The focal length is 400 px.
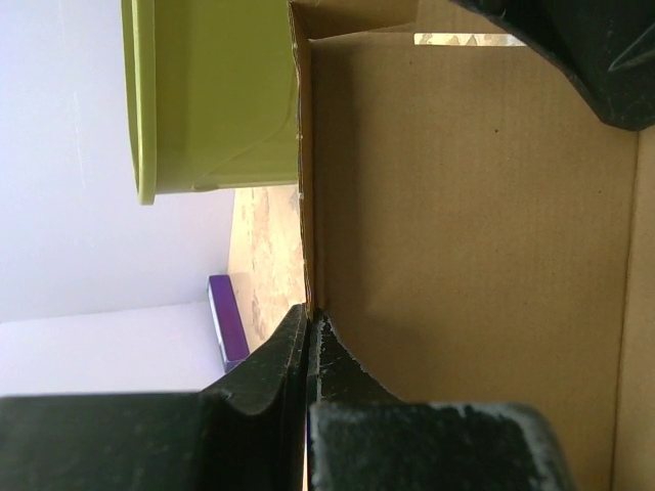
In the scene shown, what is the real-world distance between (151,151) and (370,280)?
199mm

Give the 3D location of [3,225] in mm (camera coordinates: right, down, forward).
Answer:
(-487, -34, 580)

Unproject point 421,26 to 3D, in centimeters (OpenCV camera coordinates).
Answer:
(3.2, -8.3, 14.7)

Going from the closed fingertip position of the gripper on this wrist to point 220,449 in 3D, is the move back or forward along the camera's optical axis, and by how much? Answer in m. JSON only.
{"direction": "back", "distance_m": 0.109}

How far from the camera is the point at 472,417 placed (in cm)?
3.2

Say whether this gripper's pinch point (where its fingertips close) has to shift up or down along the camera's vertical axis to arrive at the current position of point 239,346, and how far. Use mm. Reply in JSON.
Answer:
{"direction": "down", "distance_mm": 148}

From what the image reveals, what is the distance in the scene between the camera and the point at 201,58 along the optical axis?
259mm

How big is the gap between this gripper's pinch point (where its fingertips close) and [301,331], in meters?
0.04

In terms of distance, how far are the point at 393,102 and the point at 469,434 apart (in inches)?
5.39

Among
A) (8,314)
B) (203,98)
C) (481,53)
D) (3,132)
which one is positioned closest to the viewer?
(481,53)

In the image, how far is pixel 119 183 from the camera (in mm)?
614

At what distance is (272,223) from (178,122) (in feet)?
0.90

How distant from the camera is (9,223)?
582mm

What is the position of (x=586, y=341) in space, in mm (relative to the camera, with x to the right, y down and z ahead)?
(102, 37, 160)

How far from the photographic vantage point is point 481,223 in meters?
0.15

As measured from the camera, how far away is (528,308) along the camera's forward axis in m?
0.16

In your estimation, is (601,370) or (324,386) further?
(601,370)

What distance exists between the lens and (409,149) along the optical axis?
150 millimetres

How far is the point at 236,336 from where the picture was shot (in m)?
0.71

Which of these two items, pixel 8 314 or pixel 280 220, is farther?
pixel 8 314

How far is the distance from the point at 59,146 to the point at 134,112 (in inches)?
6.75

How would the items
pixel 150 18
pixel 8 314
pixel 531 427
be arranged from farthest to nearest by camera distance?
pixel 8 314
pixel 150 18
pixel 531 427

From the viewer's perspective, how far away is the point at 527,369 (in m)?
0.16

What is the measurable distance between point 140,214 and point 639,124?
0.68 metres

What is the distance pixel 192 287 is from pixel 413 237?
2.373ft

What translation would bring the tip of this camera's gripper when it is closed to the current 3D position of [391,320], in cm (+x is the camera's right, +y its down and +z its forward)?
(3.0, 0.3, 0.6)

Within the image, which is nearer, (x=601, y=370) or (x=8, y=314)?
(x=601, y=370)
